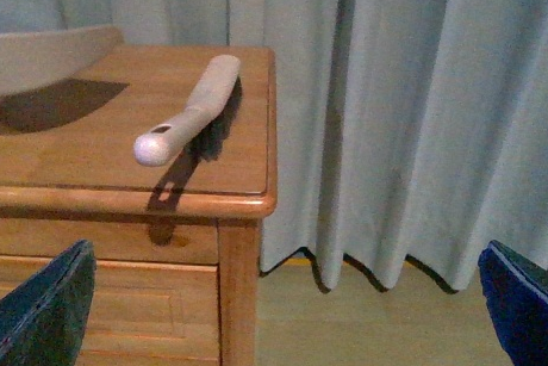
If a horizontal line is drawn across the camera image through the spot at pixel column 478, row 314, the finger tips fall above it.
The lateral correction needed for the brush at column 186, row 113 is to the left.
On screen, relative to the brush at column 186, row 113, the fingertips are lower.
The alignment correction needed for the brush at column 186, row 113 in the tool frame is 0.060 metres to the left and 0.105 metres down.
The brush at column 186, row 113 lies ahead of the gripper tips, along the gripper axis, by 0.291 metres.
